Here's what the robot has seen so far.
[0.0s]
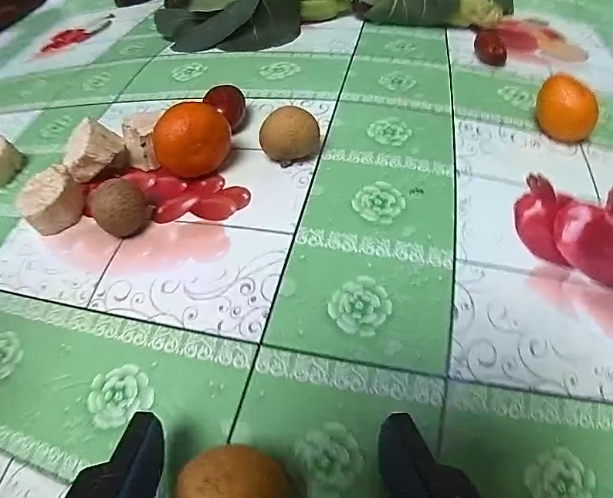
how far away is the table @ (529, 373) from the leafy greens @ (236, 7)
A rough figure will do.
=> 286 millimetres
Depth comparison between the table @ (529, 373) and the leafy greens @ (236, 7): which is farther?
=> The leafy greens
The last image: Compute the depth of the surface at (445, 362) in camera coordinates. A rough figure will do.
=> 138 millimetres
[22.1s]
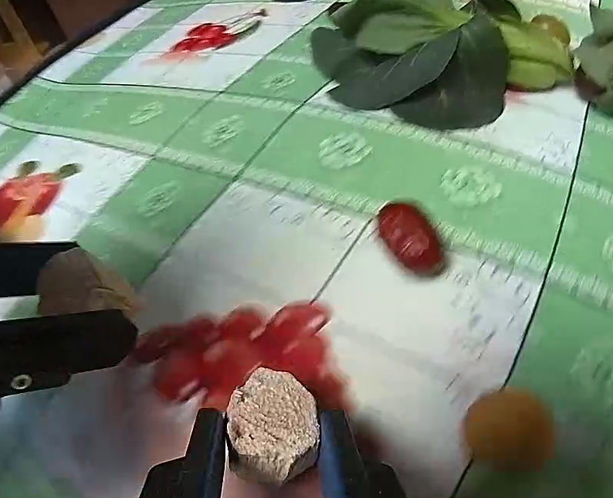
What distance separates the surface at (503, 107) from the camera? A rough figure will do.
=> 216 millimetres
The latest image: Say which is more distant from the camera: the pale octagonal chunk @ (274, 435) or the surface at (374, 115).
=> The surface at (374, 115)
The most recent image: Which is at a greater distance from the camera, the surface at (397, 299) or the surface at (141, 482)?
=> The surface at (397, 299)
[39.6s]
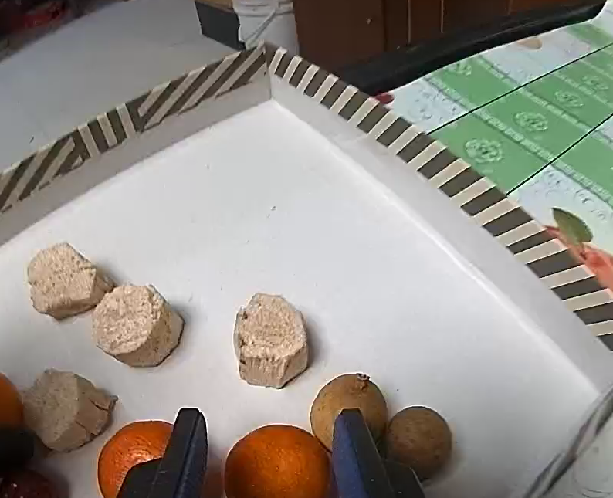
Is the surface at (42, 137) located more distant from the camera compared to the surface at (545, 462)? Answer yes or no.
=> Yes
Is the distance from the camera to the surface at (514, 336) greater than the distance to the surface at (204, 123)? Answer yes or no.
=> No
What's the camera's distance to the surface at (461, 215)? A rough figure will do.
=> 180 millimetres
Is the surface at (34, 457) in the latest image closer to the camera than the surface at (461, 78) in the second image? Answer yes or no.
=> Yes
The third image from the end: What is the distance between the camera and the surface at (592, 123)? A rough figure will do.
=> 197 millimetres
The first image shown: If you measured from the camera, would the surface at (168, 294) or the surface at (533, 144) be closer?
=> The surface at (168, 294)
